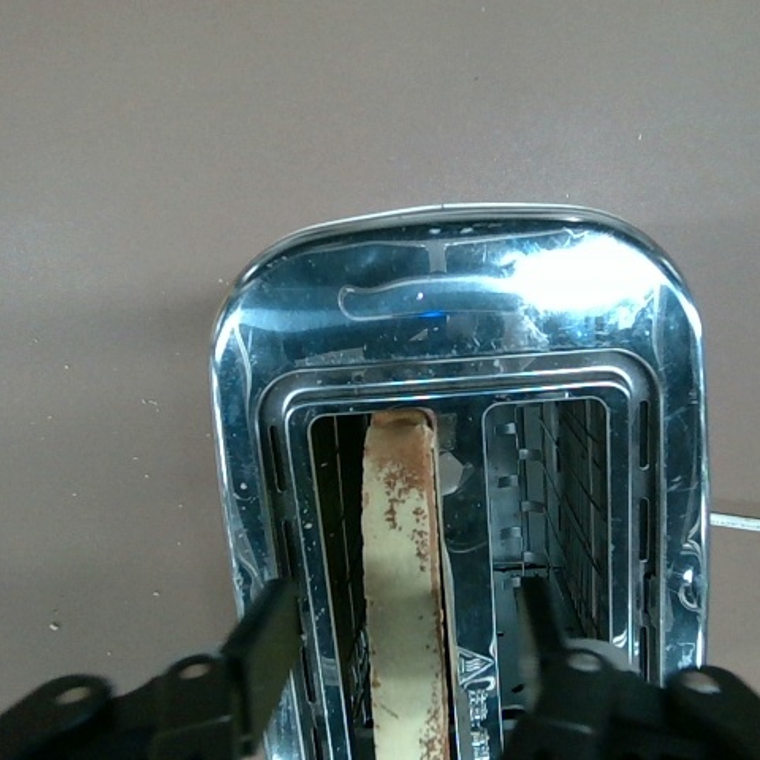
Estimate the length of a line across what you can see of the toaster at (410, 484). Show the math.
Physical size ~ 14.8 cm
Edges: (221, 493), (706, 471)
Apparent size = sqrt((706 - 221)**2 + (493 - 471)**2) = 485 px
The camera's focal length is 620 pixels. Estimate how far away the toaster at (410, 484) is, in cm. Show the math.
Distance = focal length * physical size / apparent size = 620 * 14.8 / 485 = 18.9 cm
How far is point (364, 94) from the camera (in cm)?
33.1
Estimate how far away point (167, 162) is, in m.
0.339
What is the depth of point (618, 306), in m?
0.174
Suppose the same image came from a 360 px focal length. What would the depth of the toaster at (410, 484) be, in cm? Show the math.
Distance = focal length * physical size / apparent size = 360 * 14.8 / 485 = 11.0 cm
